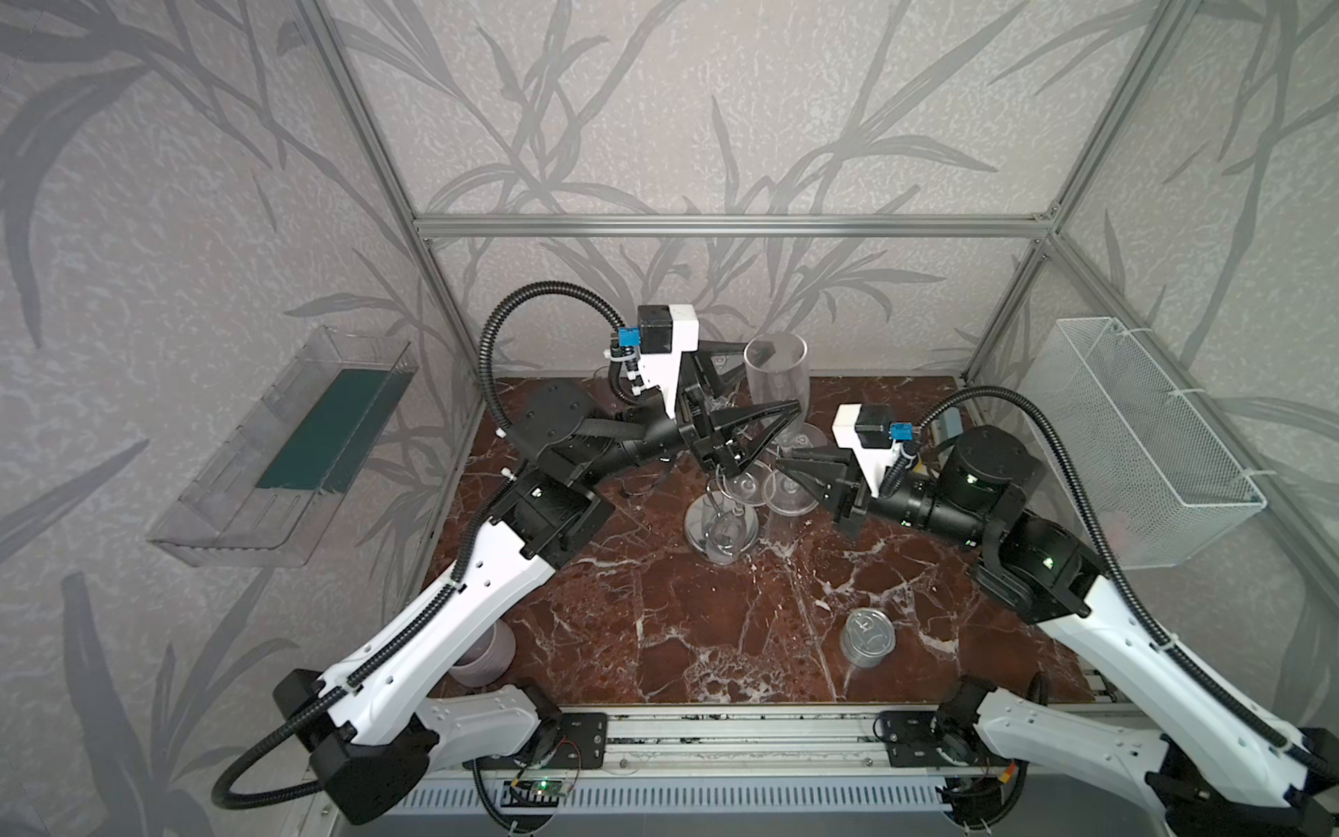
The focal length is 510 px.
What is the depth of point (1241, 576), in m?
0.655
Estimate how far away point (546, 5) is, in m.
0.734
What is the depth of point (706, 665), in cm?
82.5
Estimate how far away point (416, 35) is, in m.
0.754
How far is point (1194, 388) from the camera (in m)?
0.702
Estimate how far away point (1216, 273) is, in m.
0.691
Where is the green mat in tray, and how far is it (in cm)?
(340, 429), 65.4 cm
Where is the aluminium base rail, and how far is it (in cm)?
(724, 763), 74.2 cm
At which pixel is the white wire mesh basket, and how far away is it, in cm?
(1164, 484), 61.6 cm
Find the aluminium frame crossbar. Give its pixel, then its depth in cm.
(425, 226), 95.9 cm
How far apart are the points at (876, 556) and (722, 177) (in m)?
0.745
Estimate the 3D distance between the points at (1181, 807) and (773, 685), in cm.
48.2
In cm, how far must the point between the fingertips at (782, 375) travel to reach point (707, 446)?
9.9
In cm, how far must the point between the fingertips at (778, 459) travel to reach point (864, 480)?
10.4
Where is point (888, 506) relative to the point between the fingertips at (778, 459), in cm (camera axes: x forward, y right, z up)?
-5.9, 9.8, -4.1
